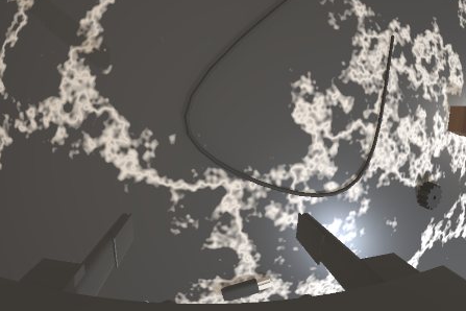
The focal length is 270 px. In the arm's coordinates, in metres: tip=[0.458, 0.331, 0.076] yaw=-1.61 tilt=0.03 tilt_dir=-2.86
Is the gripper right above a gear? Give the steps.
Gear: pixel (428, 195)
Going straight down, the gripper lands at: (207, 178)
Gap right in the image: about 0.280 m
Gap up in the image: about -0.026 m
Image right, in the arm's axes = (cos(yaw), sin(yaw)) = (cos(-1.61), sin(-1.61)) = (-0.039, -0.999)
Image up, in the arm's axes = (-sin(yaw), cos(yaw)) = (0.999, -0.039)
Move = gap right * image right + gap up * image up = 0.280 * (-0.039, -0.999) + (-0.026) * (0.999, -0.039) = (-0.037, -0.279) m
New position = tip + move = (0.458, 0.331) + (-0.037, -0.279) = (0.421, 0.052) m
Length of the move = sqrt((-0.037)^2 + (-0.279)^2) = 0.281 m
Lined up (within 0.02 m)? 0.281 >= 0.02, so no
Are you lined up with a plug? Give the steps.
Plug: pixel (245, 288)
Going straight down, the gripper lands at: (207, 178)
Gap right in the image: about 0.043 m
Gap up in the image: about -0.125 m
Image right, in the arm's axes = (cos(yaw), sin(yaw)) = (cos(-1.61), sin(-1.61)) = (-0.039, -0.999)
Image up, in the arm's axes = (-sin(yaw), cos(yaw)) = (0.999, -0.039)
Move = gap right * image right + gap up * image up = 0.043 * (-0.039, -0.999) + (-0.125) * (0.999, -0.039) = (-0.127, -0.038) m
New position = tip + move = (0.458, 0.331) + (-0.127, -0.038) = (0.331, 0.293) m
Length of the move = sqrt((-0.127)^2 + (-0.038)^2) = 0.133 m
Lined up (within 0.02 m)? 0.133 >= 0.02, so no
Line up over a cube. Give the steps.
Cube: pixel (458, 120)
Going straight down, the gripper lands at: (207, 178)
Gap right in the image: about 0.333 m
Gap up in the image: about 0.071 m
Image right, in the arm's axes = (cos(yaw), sin(yaw)) = (cos(-1.61), sin(-1.61)) = (-0.039, -0.999)
Image up, in the arm's axes = (-sin(yaw), cos(yaw)) = (0.999, -0.039)
Move = gap right * image right + gap up * image up = 0.333 * (-0.039, -0.999) + 0.071 * (0.999, -0.039) = (0.058, -0.335) m
New position = tip + move = (0.458, 0.331) + (0.058, -0.335) = (0.516, -0.004) m
Length of the move = sqrt(0.058^2 + (-0.335)^2) = 0.340 m
Lined up before moving (within 0.02 m)? 0.340 >= 0.02, so no
